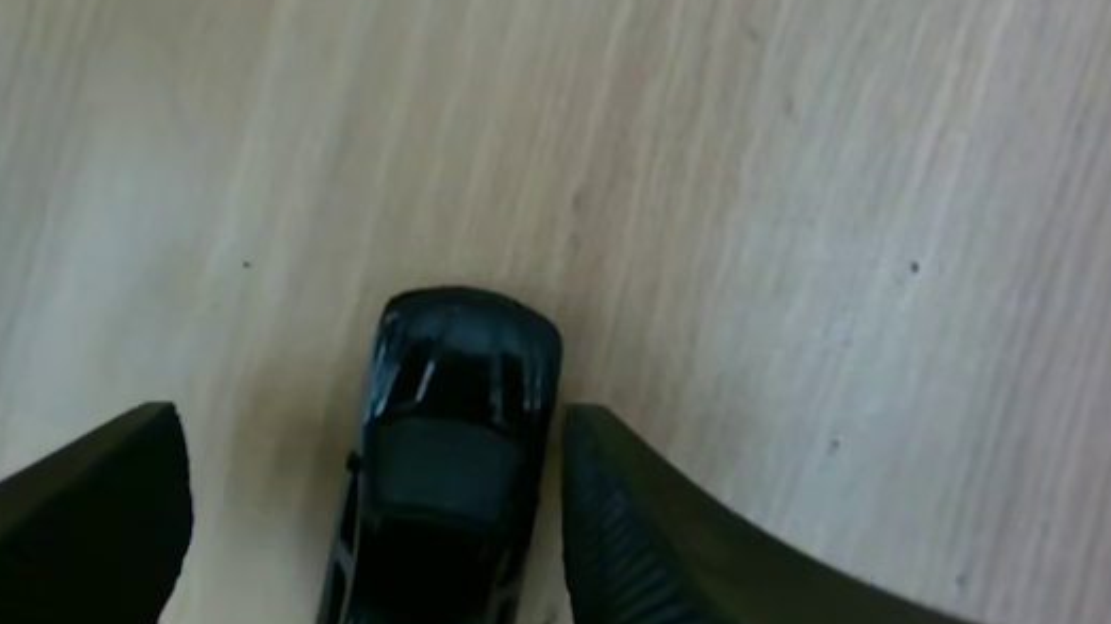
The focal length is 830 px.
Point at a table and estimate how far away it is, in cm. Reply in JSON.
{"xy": [737, 13], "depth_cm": 13.1}
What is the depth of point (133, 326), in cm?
13.5
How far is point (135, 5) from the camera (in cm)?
13.6
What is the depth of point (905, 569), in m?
0.128
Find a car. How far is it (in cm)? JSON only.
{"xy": [441, 480], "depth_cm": 11.2}
